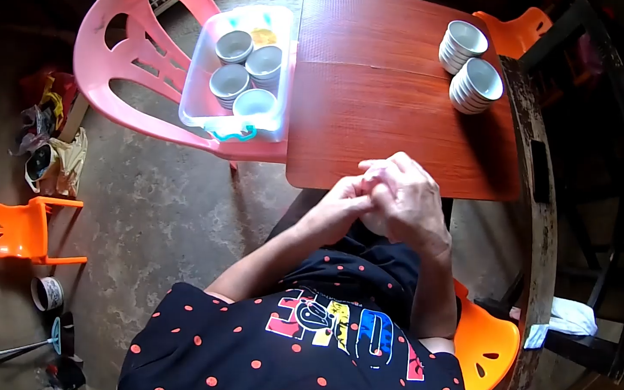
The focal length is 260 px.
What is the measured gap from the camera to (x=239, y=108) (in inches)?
22.27

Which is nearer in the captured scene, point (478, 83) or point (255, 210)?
point (478, 83)

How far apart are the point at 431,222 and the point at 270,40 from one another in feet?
2.07

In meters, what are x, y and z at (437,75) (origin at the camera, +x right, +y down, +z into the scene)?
(0.313, -0.292, 0.551)

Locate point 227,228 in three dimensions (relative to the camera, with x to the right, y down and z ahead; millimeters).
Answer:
(-359, 142, 1077)

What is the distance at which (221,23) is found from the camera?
561mm

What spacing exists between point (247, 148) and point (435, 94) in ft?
1.62

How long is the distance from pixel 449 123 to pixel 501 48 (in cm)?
83.7

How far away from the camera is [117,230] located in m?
1.06

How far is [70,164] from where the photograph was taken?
103.4 centimetres

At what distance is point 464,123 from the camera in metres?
0.53

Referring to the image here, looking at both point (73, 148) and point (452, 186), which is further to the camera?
point (73, 148)

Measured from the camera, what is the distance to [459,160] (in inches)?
20.47

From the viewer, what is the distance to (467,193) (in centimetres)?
51.6

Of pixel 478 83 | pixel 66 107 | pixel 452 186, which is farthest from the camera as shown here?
pixel 66 107

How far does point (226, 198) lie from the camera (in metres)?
1.09

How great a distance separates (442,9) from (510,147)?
1.437ft

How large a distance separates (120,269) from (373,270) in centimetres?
122.6

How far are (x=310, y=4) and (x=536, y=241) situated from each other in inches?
35.38

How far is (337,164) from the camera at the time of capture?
52.4 cm

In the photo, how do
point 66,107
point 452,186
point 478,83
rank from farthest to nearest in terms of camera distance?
point 66,107 > point 452,186 > point 478,83

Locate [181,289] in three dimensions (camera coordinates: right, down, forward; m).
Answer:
(-0.181, 0.133, 0.319)

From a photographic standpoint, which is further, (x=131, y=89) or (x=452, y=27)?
(x=131, y=89)
